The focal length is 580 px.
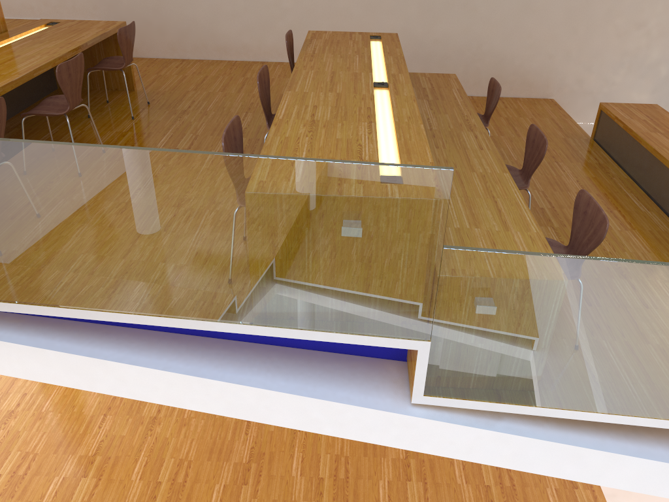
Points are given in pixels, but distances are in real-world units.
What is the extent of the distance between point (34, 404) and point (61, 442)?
2.14ft

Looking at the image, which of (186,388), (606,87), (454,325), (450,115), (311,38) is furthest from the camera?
(606,87)

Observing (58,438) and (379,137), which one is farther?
(58,438)

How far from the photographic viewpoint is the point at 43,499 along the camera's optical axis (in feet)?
15.9

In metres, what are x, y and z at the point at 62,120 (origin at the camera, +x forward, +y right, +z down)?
(4.65, -2.18, -1.05)

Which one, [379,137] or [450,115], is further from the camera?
[450,115]

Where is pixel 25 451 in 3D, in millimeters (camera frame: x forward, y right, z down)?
(5269, -2813, 1827)

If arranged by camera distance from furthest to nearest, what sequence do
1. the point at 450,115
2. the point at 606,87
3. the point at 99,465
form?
the point at 606,87 > the point at 99,465 > the point at 450,115

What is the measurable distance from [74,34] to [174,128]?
111 cm

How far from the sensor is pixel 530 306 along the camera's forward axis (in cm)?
227

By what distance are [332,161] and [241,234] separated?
0.48m

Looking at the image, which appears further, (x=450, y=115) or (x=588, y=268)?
(x=450, y=115)

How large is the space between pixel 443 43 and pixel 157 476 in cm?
519

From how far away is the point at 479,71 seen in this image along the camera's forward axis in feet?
21.1

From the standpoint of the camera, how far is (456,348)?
2.42 meters

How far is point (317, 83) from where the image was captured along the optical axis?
3534 millimetres

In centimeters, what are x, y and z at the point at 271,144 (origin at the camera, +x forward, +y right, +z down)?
(265, -29, -49)

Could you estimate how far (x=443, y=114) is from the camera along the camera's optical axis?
4.07m

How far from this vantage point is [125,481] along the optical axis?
5.03 metres

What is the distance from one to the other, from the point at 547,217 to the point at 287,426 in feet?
7.97

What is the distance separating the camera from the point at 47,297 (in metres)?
2.54

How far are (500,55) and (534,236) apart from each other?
173 inches

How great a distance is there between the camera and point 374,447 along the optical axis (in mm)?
5209
